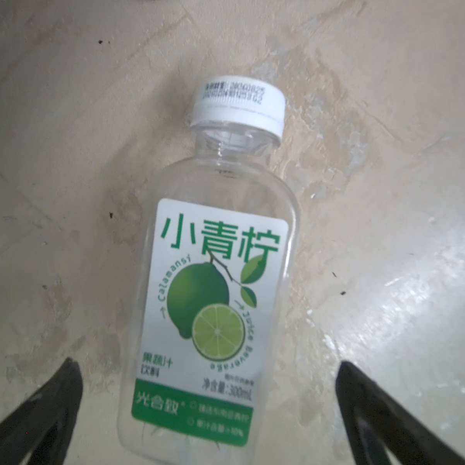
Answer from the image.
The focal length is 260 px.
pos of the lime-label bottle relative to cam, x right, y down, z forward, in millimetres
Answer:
(5, -6, 100)
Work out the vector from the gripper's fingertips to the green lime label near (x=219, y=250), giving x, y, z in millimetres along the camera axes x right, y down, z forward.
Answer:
(5, -41, 9)
